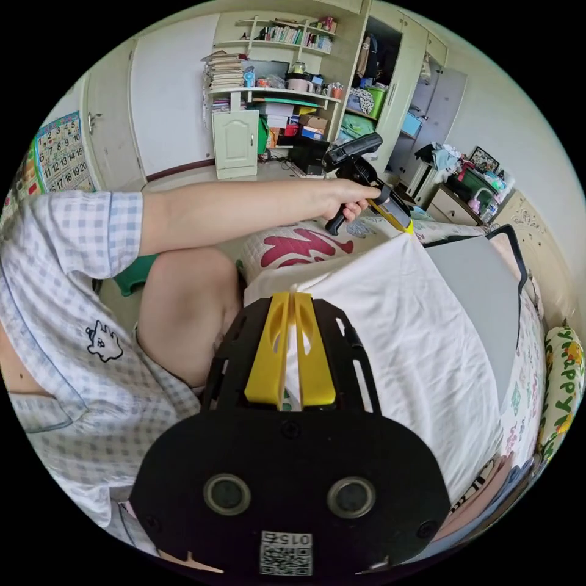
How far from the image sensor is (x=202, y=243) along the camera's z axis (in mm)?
223

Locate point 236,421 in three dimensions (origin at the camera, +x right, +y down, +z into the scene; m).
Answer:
(-0.019, 0.040, 0.046)

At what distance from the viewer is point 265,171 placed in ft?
5.318

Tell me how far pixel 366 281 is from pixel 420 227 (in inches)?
17.38

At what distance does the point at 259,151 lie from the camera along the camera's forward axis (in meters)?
1.456

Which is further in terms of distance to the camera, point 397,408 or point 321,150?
point 321,150

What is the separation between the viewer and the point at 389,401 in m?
0.179

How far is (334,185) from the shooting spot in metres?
0.231

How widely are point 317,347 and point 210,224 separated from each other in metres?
0.210

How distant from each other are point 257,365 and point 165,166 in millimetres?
2734

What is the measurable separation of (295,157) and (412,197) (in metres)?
1.457

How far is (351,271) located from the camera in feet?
0.834

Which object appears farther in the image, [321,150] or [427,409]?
[321,150]

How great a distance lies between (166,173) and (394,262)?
8.931 feet

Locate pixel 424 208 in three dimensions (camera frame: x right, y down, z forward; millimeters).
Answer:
(1427, -992, 1401)

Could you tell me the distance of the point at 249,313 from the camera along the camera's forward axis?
99mm

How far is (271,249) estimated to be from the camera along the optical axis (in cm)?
28.9

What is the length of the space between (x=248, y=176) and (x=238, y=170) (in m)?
0.128

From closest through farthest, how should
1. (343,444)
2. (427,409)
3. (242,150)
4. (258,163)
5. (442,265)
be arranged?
(343,444) < (427,409) < (442,265) < (242,150) < (258,163)

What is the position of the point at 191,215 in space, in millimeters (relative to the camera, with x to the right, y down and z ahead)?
(-131, -108, 184)

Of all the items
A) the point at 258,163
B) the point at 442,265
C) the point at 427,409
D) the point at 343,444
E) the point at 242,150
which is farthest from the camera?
the point at 258,163

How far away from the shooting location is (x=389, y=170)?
1.914 meters

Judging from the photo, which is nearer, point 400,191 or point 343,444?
point 343,444
